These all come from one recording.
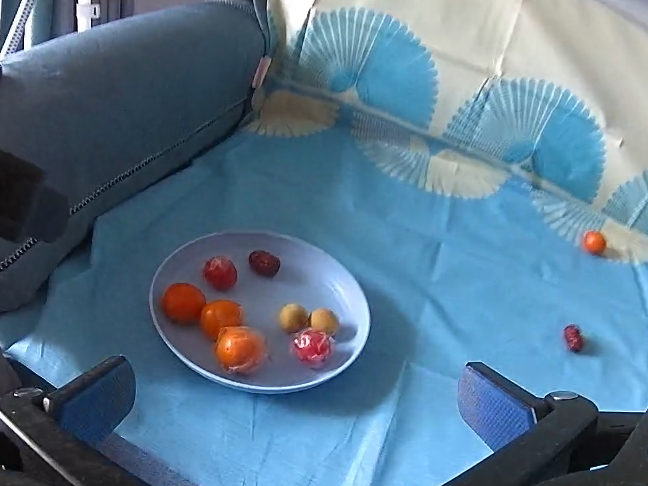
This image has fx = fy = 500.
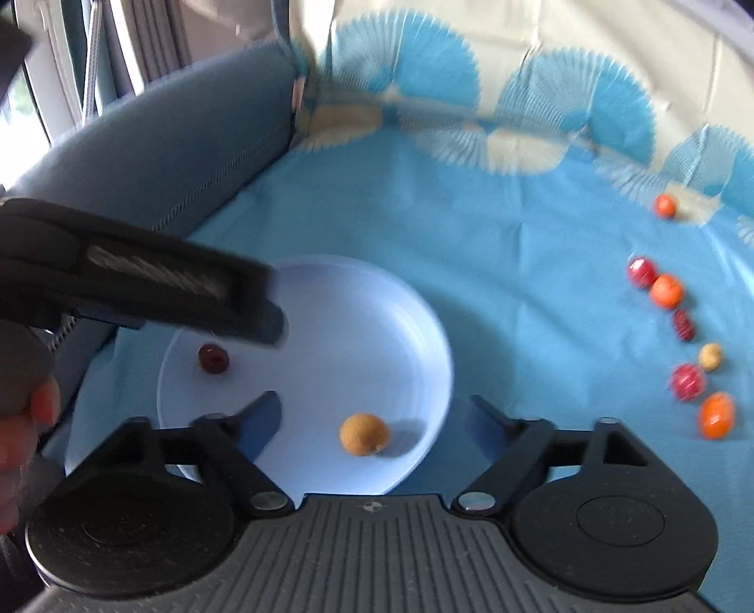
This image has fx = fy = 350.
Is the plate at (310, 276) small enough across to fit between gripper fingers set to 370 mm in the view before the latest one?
yes

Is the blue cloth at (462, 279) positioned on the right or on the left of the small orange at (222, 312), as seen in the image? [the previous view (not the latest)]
right

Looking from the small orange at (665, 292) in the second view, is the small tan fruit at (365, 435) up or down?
down

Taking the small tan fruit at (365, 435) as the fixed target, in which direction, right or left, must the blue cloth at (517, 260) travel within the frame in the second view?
left

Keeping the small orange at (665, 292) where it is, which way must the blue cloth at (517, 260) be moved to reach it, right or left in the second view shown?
right

